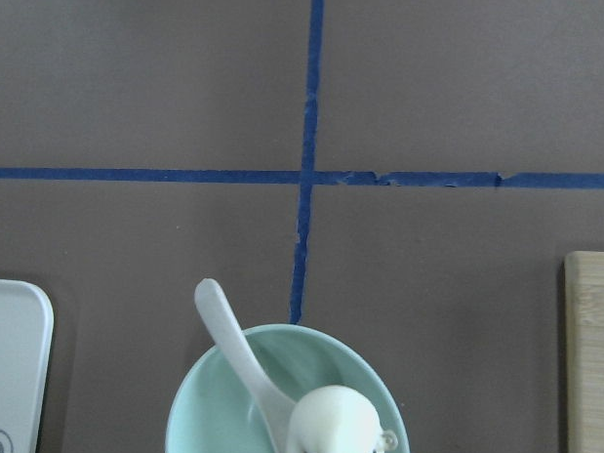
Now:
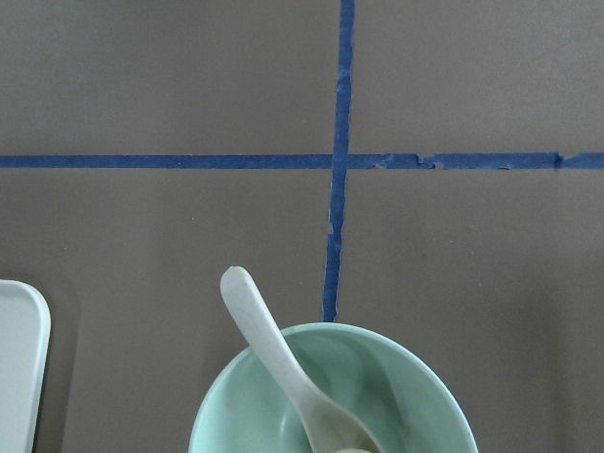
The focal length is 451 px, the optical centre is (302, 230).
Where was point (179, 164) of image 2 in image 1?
[165, 178]
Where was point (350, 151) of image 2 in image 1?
[316, 168]
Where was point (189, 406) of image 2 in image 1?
[174, 393]
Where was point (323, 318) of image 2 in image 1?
[290, 318]
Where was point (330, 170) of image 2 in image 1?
[298, 185]
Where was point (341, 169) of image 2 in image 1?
[307, 184]
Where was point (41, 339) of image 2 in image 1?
[45, 333]
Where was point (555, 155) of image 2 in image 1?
[496, 175]
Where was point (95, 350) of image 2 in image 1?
[92, 344]
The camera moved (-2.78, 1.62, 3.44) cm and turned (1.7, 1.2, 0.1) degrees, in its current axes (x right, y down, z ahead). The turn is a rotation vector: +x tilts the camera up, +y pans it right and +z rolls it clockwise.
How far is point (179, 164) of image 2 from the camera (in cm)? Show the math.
In image 1: (165, 178)
Lens distortion: small
With the camera's turn undone = (165, 178) rotated by (-1.7, -1.2, -0.1) degrees = (155, 191)
Disparity in y = 191 − 164 = 27 px
Pixels from centre = 191 − 230 = -39 px
Depth = (focal length × move down − pixels from centre × move ahead) / disparity = (451 × 1.62 − (-39) × 3.44) / 27 = (730.62 − (-134.16)) / 27 = 864.78 / 27 = 32.0 cm
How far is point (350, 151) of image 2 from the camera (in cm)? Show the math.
In image 1: (316, 168)
Lens distortion: small
With the camera's turn undone = (316, 168) rotated by (-1.7, -1.2, -0.1) degrees = (306, 182)
Disparity in x = 306 − 350 = -44 px
Pixels from centre = 306 − 302 = 4 px
Depth = (focal length × move right − pixels from centre × move ahead) / disparity = (451 × (-2.78) − 4 × 3.44) / (-44) = (-1253.78 − 13.76) / (-44) = -1267.54 / (-44) = 28.8 cm
